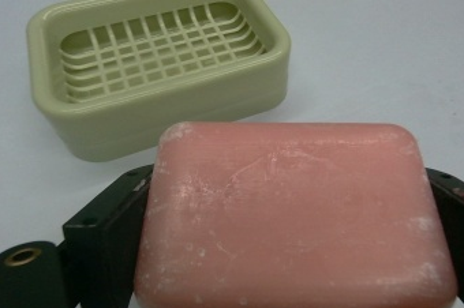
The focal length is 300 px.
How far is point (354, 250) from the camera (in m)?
0.067
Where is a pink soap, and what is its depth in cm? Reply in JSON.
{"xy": [292, 218], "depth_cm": 7.0}
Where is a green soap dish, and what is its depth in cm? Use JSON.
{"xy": [158, 67], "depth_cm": 15.8}
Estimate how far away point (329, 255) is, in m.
0.066
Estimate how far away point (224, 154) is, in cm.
7.8
